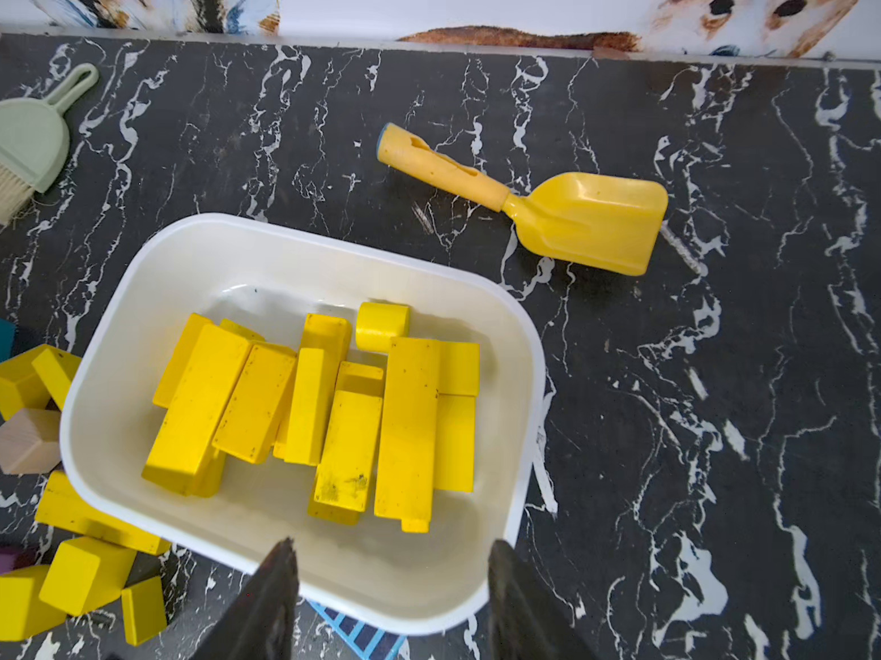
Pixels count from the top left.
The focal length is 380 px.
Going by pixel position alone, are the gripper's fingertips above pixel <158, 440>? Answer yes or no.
no
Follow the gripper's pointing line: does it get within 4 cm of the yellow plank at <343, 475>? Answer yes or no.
no
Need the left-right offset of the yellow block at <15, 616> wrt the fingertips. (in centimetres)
left: 21.7
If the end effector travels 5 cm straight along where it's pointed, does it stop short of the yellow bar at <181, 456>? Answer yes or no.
yes
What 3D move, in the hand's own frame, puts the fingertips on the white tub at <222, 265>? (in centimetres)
left: 11.7, up: 1.7, forward: 18.9
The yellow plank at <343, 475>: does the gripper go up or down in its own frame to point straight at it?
down
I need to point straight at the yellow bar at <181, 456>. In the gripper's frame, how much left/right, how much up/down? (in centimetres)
left: 12.1, down: 6.1
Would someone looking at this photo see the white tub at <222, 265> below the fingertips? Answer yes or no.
no
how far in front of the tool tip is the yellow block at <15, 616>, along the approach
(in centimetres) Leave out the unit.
6.5
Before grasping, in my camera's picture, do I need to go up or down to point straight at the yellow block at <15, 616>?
down
